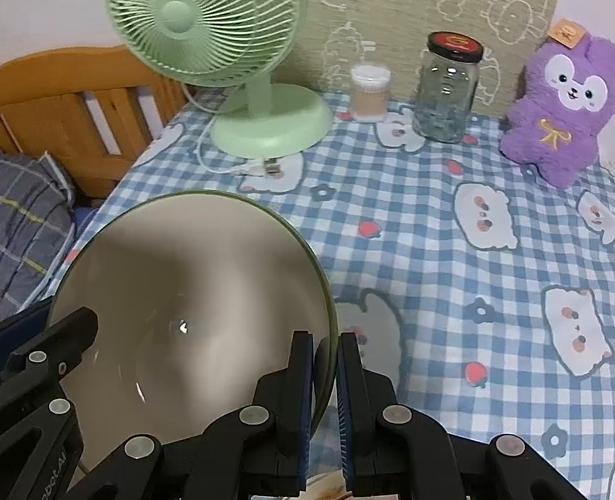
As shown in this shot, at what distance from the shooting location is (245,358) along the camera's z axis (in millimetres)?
158

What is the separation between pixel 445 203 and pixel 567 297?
0.175 meters

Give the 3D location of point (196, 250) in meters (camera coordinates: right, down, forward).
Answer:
(-0.050, 0.000, 0.160)

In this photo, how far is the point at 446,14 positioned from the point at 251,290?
0.459 metres

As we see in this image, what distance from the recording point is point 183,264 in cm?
16.2

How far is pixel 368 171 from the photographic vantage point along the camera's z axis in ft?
1.399

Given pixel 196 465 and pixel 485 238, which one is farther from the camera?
pixel 485 238

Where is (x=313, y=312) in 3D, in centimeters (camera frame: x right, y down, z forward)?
(0.2, 2.2, 12.8)

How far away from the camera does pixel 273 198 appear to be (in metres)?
0.407

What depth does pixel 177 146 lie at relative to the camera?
477mm

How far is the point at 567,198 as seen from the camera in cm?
39.2

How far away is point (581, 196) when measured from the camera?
0.389 metres

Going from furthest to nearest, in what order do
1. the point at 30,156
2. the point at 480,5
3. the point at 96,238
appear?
the point at 30,156, the point at 480,5, the point at 96,238

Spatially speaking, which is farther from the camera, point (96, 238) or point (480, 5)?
point (480, 5)

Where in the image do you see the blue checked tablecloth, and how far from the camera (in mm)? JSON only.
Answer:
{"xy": [472, 259], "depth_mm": 343}

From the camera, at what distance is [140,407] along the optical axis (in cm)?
14.5

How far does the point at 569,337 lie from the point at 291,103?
45.2 cm

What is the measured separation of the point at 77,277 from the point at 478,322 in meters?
0.310
